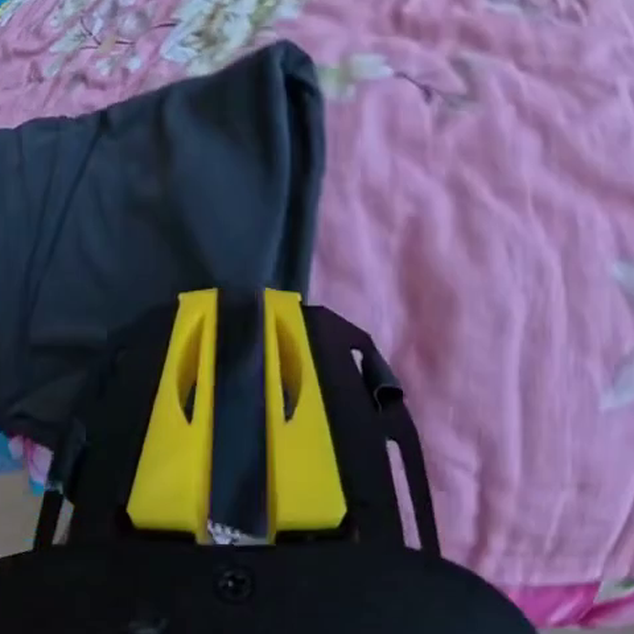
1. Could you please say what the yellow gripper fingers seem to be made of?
They seem to be made of plastic.
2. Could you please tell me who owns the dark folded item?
I'm afraid the photo can't tell me who owns it.
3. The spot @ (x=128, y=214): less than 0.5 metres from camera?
Yes
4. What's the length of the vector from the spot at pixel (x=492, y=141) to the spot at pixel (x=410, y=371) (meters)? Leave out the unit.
0.159
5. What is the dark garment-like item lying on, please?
A pink floral fabric cover.
